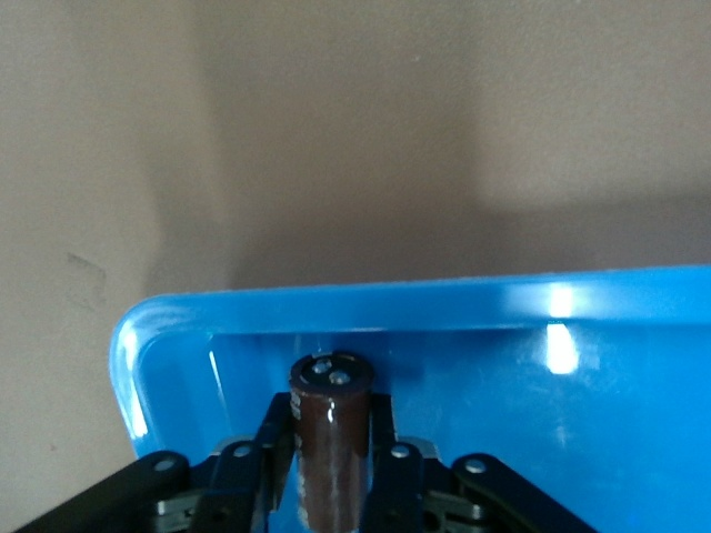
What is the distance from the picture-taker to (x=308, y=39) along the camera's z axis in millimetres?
132

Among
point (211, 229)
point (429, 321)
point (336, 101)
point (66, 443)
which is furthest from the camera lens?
point (66, 443)

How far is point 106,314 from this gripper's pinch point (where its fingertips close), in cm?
11.4

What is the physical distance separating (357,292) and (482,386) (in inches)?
2.56

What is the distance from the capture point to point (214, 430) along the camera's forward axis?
7.20 inches

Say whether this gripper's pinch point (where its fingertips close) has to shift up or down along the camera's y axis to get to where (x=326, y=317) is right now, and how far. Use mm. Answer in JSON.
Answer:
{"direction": "up", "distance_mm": 49}

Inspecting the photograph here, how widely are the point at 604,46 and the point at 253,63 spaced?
10.3cm

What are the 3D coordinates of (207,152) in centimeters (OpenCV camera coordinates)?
(-5.4, -4.2, 15.3)

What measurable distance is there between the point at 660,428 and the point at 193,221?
17.7cm

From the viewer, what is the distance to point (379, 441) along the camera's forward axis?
4.98 inches

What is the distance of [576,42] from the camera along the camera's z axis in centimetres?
11.5

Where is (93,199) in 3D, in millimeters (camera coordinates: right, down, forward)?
(-107, -29, 172)

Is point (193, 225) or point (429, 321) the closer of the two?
point (429, 321)

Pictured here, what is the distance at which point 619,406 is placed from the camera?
14.0cm

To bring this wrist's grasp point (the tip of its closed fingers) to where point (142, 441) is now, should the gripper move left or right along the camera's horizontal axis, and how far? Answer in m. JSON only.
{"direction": "left", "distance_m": 0.073}

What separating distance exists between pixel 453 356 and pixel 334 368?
42 millimetres

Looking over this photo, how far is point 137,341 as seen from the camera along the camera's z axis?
0.15 m

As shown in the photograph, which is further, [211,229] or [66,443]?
[66,443]

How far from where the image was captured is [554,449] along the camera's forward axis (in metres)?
0.15

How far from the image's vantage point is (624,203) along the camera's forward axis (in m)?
0.12

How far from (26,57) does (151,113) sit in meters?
0.06

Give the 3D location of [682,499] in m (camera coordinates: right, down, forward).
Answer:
(0.109, 0.077, 0.144)

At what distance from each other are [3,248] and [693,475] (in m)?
0.29

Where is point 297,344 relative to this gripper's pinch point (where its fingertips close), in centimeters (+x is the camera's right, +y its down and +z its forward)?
(-1.3, -3.4, 0.1)

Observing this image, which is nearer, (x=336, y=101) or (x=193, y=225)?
(x=336, y=101)

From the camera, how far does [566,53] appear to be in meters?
0.12

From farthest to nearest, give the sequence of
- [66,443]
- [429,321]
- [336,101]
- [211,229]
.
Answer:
[66,443] > [211,229] > [336,101] > [429,321]
